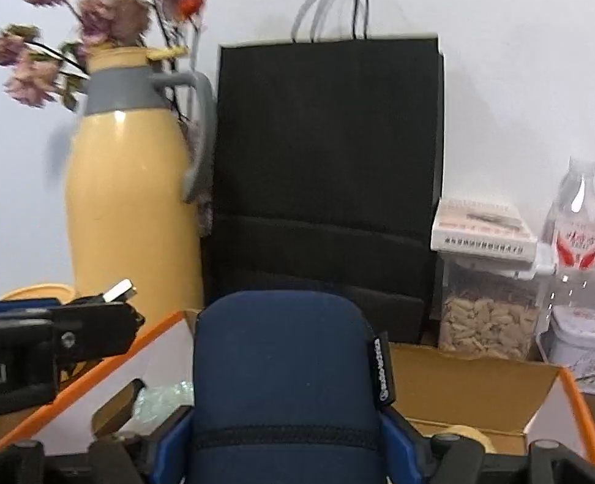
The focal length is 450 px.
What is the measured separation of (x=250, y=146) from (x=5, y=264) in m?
0.776

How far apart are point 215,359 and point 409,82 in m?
0.370

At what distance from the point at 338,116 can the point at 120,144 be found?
219 mm

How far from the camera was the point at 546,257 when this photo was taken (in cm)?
39.4

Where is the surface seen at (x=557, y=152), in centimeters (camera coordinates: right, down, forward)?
(31.0, -11.7, 47.7)

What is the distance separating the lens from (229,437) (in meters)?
0.108

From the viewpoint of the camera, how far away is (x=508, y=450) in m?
0.307

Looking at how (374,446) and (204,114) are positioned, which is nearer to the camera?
(374,446)

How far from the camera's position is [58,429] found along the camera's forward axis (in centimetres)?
24.1

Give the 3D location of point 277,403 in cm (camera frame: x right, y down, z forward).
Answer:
(-0.5, 4.2, 11.4)

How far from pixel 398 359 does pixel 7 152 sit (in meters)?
0.910

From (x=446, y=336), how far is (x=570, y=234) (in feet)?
0.609

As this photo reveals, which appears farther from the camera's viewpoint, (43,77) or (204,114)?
(43,77)

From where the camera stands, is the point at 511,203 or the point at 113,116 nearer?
the point at 113,116

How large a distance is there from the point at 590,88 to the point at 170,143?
478mm

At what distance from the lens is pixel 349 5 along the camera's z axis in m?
0.528

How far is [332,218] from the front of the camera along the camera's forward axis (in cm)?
48.6

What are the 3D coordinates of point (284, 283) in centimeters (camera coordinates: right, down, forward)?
(-1.4, 4.8, 52.1)

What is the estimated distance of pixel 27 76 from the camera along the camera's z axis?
1.473 ft

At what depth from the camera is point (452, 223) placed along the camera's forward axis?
16.13 inches

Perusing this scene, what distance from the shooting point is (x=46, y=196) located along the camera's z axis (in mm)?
810

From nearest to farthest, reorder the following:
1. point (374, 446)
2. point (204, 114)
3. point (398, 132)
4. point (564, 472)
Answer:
1. point (564, 472)
2. point (374, 446)
3. point (204, 114)
4. point (398, 132)

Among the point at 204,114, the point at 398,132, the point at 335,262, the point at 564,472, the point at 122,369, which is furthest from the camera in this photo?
the point at 335,262
